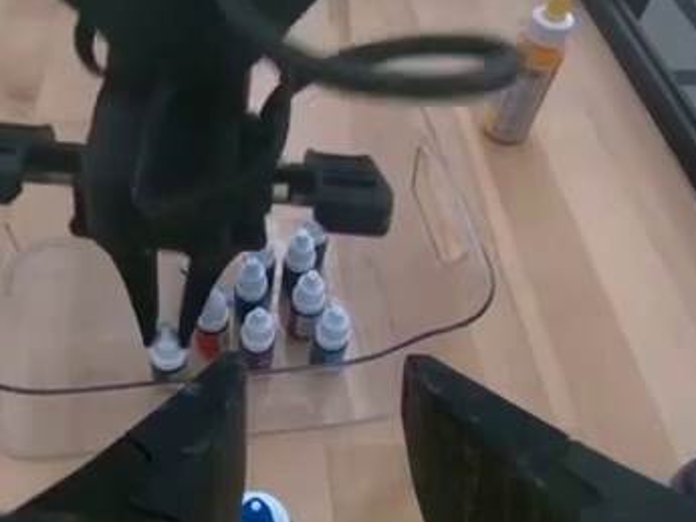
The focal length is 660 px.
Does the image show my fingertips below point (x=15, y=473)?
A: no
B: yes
A

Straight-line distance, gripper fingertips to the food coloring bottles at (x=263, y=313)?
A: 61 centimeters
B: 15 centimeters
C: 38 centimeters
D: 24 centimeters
D

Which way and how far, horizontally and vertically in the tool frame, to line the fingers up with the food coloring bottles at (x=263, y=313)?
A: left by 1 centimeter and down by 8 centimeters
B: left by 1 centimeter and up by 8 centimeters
A

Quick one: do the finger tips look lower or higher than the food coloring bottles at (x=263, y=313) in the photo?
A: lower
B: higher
A

